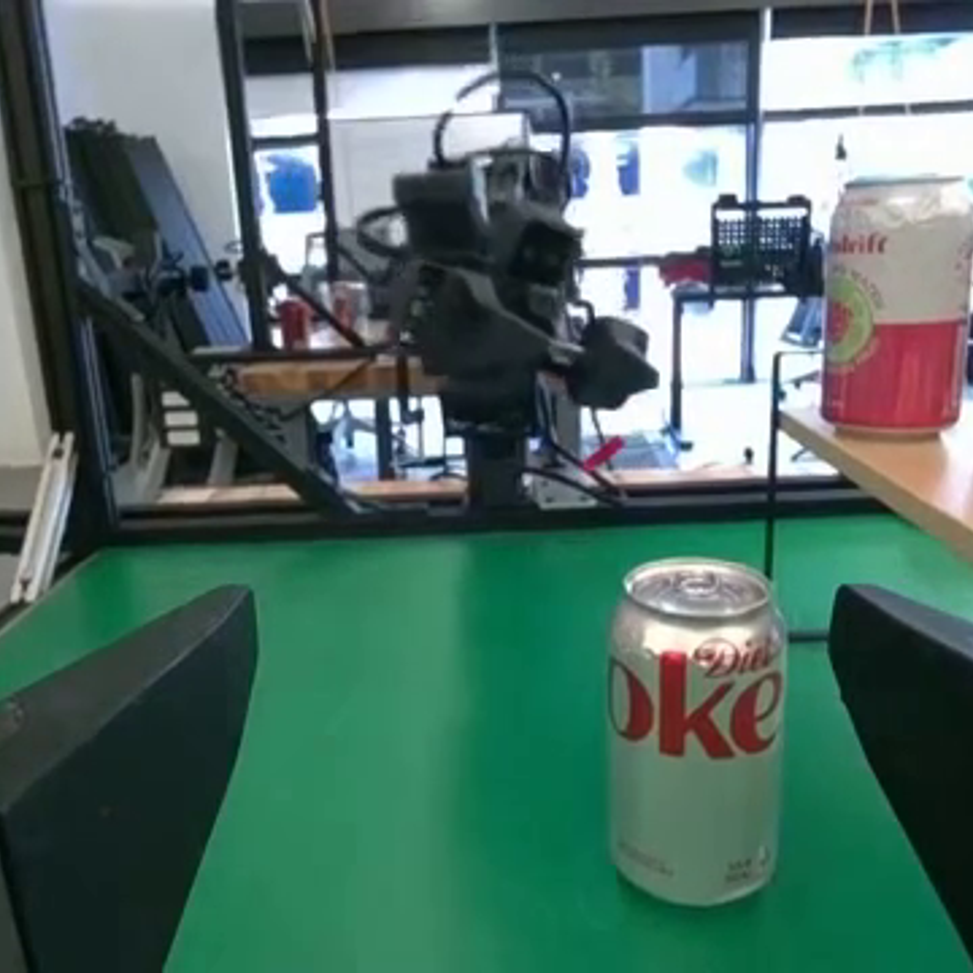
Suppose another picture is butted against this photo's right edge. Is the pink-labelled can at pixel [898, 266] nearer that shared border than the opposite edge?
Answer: yes
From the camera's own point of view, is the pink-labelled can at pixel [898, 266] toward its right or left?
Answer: right
